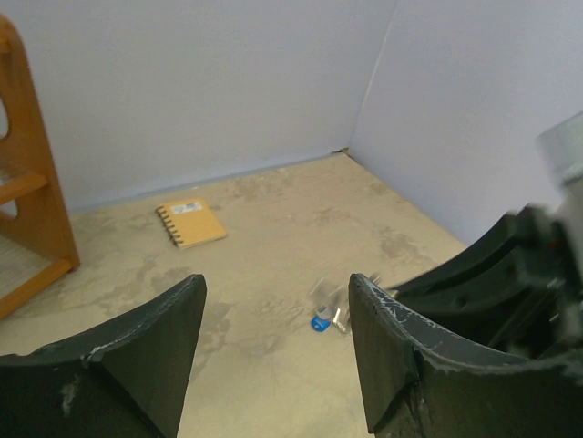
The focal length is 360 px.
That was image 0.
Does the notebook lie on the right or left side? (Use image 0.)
left
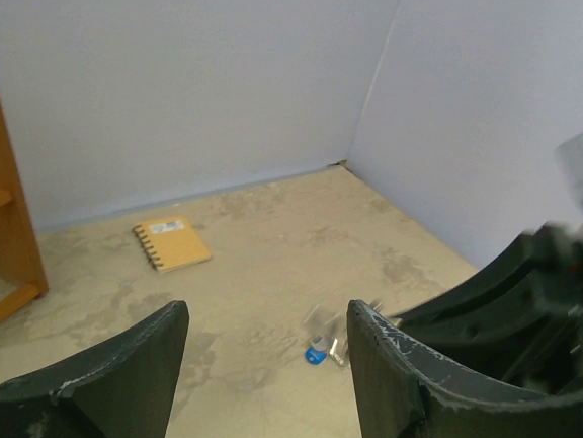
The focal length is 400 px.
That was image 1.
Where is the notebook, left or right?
left
